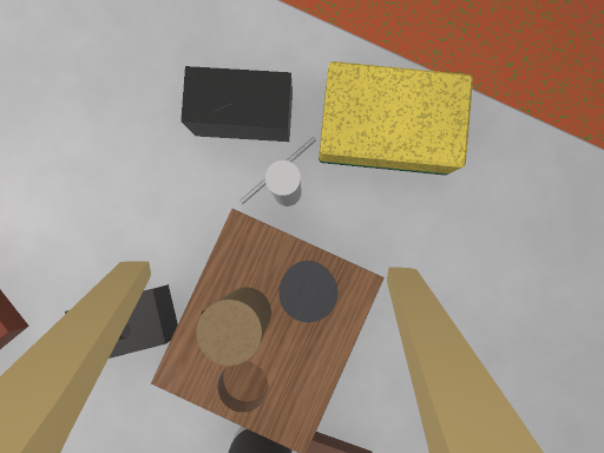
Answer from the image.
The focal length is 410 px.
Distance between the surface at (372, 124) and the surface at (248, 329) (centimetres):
16.3 centimetres
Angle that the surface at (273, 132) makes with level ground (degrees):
89°
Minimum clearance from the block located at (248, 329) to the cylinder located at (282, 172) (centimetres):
1.8 centimetres
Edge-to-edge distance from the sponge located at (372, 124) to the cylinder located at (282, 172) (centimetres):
2.4 centimetres
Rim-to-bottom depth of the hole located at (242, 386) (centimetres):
1.8 centimetres
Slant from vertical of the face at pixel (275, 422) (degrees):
90°
